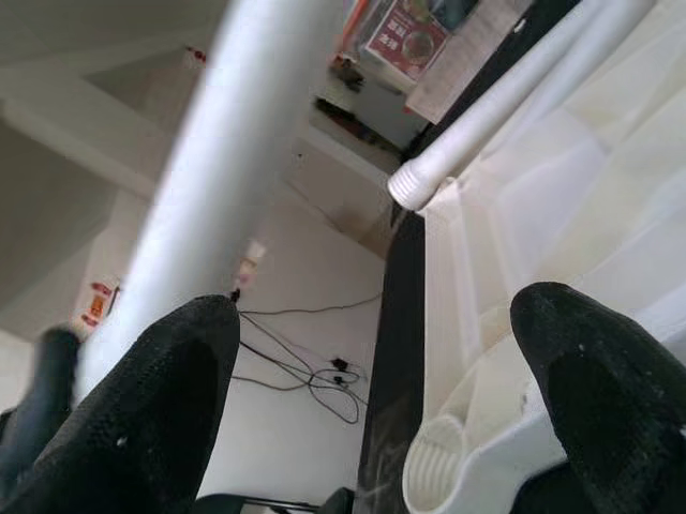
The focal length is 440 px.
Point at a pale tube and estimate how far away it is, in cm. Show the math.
Pixel: (270, 54)
Opposite edges: (164, 181), (256, 219)
Size in the image = √((256 − 164)² + (219 − 181)²) = 100 px
Real size ≈ 3.6 cm
Distance = focal length × real size ÷ size in the image = 440 × 3.6 ÷ 100 = 15.8 cm
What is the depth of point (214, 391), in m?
0.080
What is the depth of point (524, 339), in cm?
9.4
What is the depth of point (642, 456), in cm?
6.2
